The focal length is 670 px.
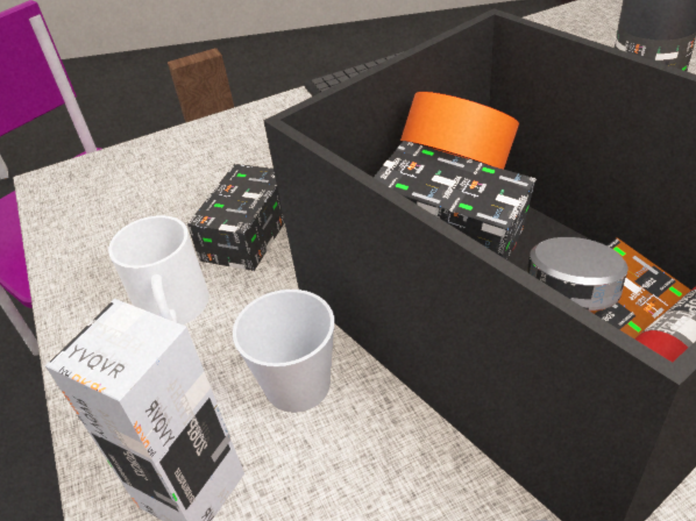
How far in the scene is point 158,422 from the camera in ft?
1.483

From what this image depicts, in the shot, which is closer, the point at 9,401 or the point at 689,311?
the point at 689,311

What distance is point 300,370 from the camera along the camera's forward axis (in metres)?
0.570

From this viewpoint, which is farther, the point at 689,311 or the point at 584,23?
the point at 584,23

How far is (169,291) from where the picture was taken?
2.267 feet

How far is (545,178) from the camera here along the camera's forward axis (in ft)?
2.527

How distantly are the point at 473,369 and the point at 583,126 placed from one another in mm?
316

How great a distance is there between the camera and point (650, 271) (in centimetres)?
65.5

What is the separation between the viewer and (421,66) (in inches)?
26.79

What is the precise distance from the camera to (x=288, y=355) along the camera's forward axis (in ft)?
2.179

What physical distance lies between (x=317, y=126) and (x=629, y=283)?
1.098 feet

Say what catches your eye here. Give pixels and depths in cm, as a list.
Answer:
- box (151, 414): 44.3 cm
- can (580, 271): 58.3 cm

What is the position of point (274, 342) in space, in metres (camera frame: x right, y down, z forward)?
(-0.073, 0.080, 0.649)

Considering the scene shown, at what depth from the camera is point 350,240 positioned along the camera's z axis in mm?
578

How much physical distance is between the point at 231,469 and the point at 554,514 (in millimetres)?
268

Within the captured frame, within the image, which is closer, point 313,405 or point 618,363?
point 618,363

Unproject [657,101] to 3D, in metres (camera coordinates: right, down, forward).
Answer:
(0.280, -0.144, 0.612)

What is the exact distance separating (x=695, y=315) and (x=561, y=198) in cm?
23.4
